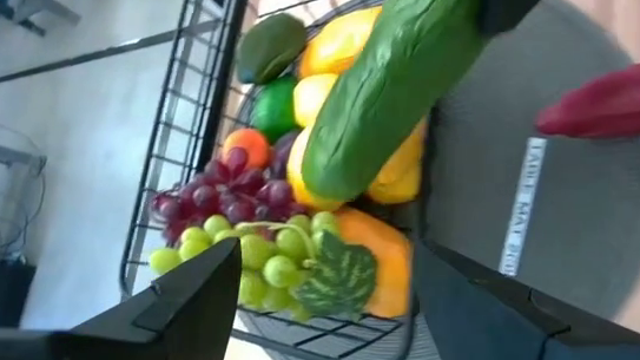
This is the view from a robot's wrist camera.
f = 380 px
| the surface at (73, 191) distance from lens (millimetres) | 2216 |
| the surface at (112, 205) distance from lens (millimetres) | 1977 |
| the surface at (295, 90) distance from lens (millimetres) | 325 |
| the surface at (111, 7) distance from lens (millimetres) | 2578 |
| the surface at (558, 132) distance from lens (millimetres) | 246 |
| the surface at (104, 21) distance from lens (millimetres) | 2579 |
